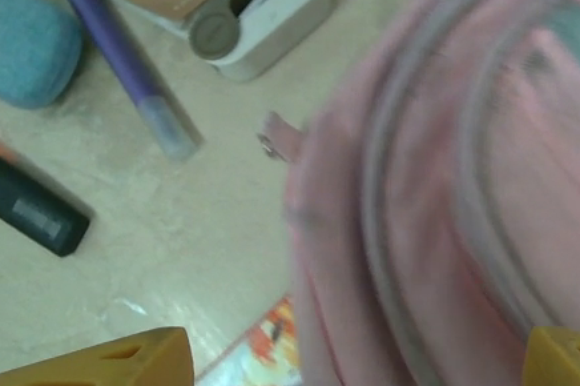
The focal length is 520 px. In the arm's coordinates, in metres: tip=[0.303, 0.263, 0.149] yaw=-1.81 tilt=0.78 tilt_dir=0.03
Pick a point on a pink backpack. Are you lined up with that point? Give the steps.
Pink backpack: pixel (551, 149)
Where the gripper would land if lowered vertically: (403, 350)
Offset right in the picture ≈ 0.039 m
Offset up in the picture ≈ 0.048 m
Picture right, in the arm's axes = (cos(yaw), sin(yaw)) = (cos(-1.81), sin(-1.81)) = (-0.237, -0.972)
Picture up, in the arm's axes = (-sin(yaw), cos(yaw)) = (0.972, -0.237)
Move = offset right × picture right + offset up × picture up = 0.039 × (-0.237, -0.972) + 0.048 × (0.972, -0.237) = (0.037, -0.049) m
New position = tip + move = (0.303, 0.263) + (0.037, -0.049) = (0.340, 0.214) m
Length of the move = √(0.037² + (-0.049)²) = 0.061 m
Lined up (within 0.02 m)? 0.061 ≥ 0.02, so no
